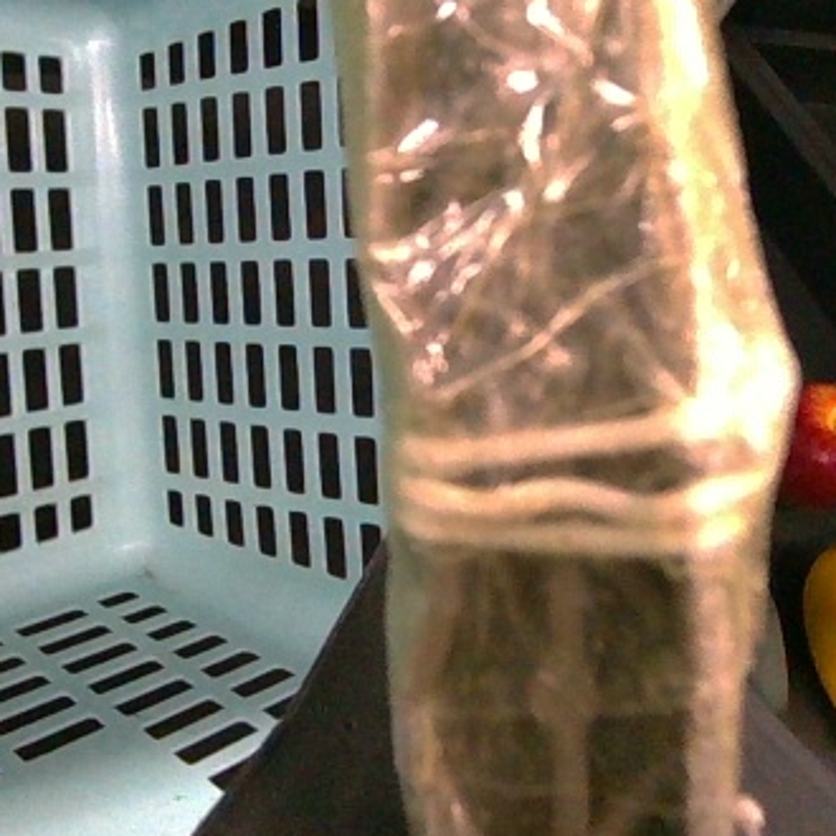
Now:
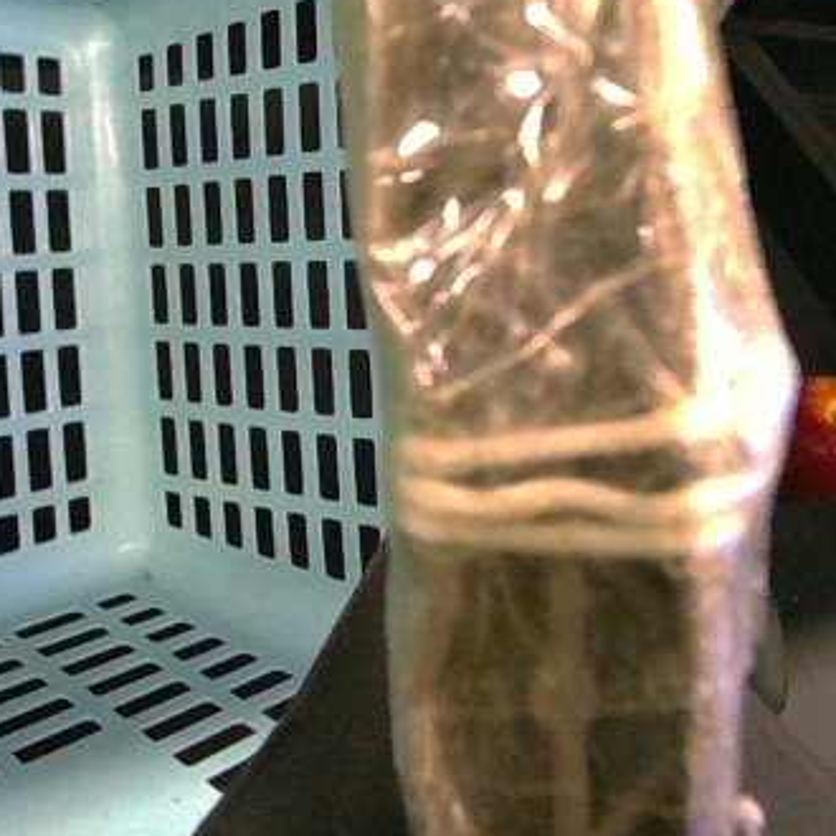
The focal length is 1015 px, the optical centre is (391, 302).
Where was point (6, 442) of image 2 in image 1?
[7, 440]
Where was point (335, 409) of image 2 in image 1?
[337, 407]
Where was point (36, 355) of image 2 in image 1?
[38, 354]
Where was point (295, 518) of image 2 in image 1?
[296, 516]
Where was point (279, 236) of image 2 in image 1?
[281, 235]
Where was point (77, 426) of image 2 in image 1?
[78, 425]
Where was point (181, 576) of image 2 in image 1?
[182, 574]
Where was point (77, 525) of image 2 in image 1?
[79, 523]
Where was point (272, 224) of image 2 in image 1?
[273, 222]
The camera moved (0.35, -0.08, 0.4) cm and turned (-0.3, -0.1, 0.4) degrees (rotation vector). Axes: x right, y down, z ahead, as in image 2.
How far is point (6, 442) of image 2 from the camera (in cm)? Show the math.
Match in image 1: (7, 440)
Lens distortion: small
Corrected for the turn = (7, 440) rotated by (0.3, 0.1, -0.4) degrees = (10, 437)
Disparity in y = 437 - 442 = -5 px, too small to triangulate
Depth by eye ≈ 31.5 cm
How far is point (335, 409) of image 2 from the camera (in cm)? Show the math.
Match in image 1: (337, 407)
Lens distortion: small
Corrected for the turn = (337, 407) rotated by (0.3, 0.1, -0.4) degrees = (340, 402)
Disparity in y = 402 - 409 = -7 px, too small to triangulate
Depth by eye ≈ 27.9 cm
